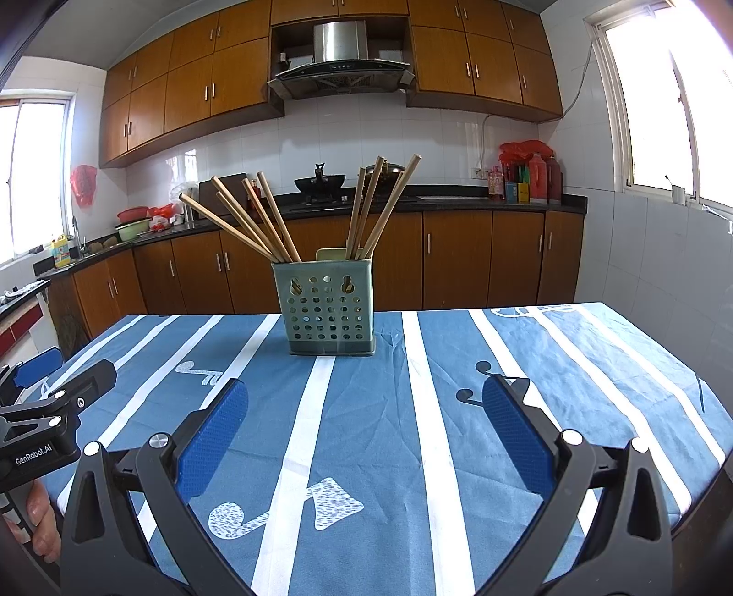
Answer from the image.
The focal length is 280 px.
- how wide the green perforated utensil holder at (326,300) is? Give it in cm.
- 13.0 centimeters
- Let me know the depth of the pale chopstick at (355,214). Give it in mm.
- 312 millimeters
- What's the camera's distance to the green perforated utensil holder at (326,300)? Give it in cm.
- 37.8 centimeters
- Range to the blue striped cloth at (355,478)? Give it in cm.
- 21.6 centimeters
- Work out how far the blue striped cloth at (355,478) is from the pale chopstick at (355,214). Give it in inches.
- 10.8 inches
